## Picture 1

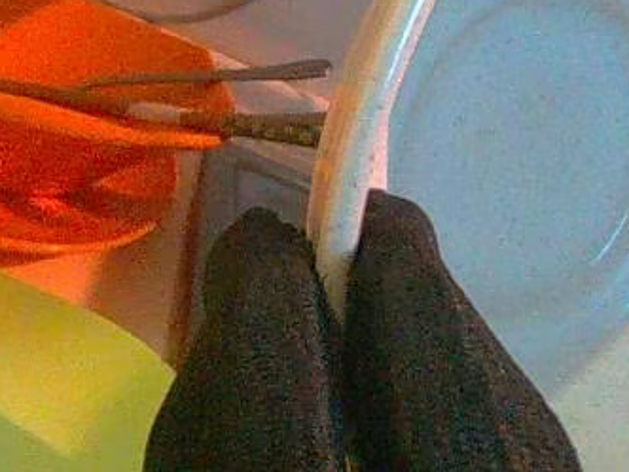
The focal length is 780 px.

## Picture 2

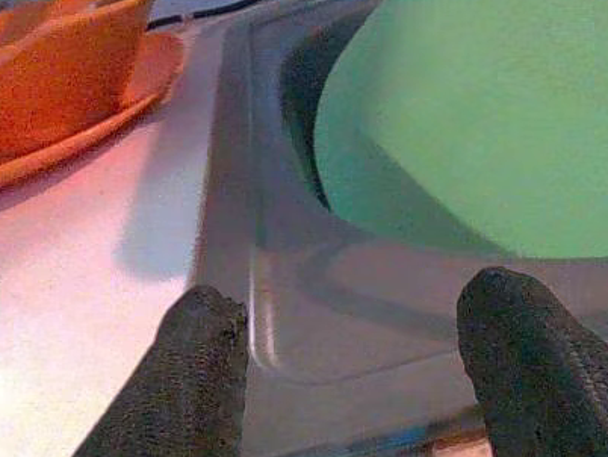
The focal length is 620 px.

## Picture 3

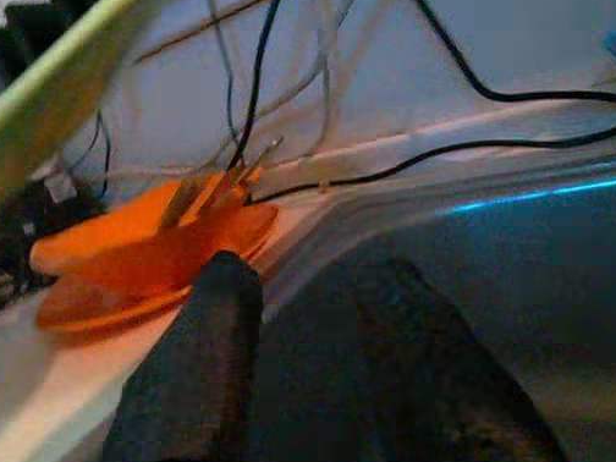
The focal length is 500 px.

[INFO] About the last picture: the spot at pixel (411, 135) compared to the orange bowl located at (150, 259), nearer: the orange bowl located at (150, 259)
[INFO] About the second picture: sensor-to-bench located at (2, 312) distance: 211mm
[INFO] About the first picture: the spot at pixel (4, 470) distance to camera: 191mm
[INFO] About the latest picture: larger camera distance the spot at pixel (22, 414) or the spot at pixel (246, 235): the spot at pixel (246, 235)
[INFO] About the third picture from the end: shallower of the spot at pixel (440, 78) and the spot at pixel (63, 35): the spot at pixel (440, 78)
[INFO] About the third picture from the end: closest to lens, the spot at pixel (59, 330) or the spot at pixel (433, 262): the spot at pixel (433, 262)
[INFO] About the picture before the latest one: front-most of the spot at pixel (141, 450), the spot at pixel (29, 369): the spot at pixel (141, 450)
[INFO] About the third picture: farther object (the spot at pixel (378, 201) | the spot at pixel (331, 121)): the spot at pixel (331, 121)
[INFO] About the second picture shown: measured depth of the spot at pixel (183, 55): 408mm
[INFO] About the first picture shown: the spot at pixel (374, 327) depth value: 72mm
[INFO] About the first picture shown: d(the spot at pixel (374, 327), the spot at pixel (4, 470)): 154mm
